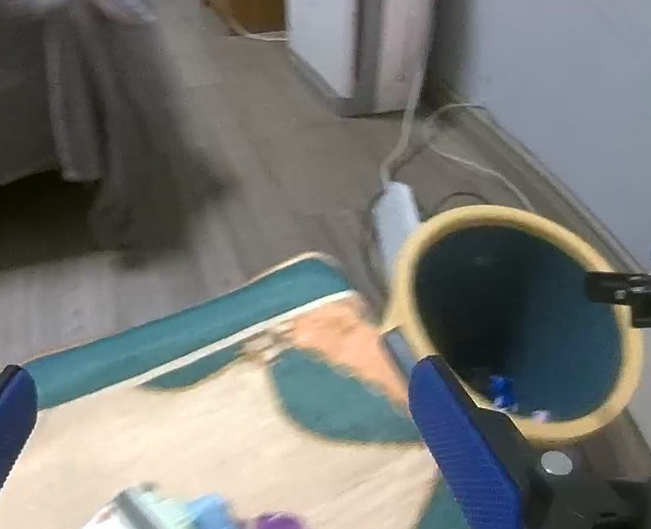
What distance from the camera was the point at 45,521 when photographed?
0.254 m

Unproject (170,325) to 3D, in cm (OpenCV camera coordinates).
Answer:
(-12.6, 5.1, 36.9)

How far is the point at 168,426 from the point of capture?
0.321 meters

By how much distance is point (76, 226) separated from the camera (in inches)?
30.48

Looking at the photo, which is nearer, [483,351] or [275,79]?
[483,351]

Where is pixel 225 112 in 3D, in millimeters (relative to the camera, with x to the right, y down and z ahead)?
(-235, -367, 1080)

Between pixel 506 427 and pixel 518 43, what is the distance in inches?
38.22

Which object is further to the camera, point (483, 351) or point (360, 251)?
point (360, 251)

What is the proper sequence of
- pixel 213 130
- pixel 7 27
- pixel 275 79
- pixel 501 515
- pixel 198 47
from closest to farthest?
pixel 501 515, pixel 7 27, pixel 213 130, pixel 275 79, pixel 198 47

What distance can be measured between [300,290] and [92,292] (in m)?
0.435

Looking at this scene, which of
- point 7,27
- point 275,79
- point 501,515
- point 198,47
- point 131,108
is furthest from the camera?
point 198,47

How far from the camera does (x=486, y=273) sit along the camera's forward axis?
1.697ft

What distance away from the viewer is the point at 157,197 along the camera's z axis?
84.7 centimetres

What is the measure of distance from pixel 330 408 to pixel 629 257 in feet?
2.265

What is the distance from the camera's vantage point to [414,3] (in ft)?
3.107

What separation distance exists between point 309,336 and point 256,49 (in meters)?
1.259

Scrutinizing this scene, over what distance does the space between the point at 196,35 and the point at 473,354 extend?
1408mm

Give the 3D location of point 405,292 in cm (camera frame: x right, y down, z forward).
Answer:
(6.8, 2.4, 39.0)

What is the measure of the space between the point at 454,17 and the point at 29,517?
119.2 centimetres

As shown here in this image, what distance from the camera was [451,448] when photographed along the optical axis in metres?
0.097

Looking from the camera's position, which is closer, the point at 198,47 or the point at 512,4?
the point at 512,4

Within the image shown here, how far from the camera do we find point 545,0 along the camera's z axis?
730mm

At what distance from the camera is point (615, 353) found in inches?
15.47
